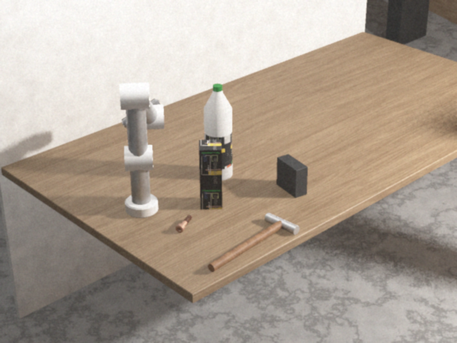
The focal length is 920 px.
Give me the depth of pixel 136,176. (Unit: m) Around 2.68m
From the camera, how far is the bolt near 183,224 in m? Around 2.67m
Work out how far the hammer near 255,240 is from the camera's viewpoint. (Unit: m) Around 2.58m
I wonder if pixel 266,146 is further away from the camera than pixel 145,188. Yes
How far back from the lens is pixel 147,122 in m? Around 2.73m
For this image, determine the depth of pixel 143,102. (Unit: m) Around 2.55m
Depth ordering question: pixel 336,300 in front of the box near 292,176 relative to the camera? No
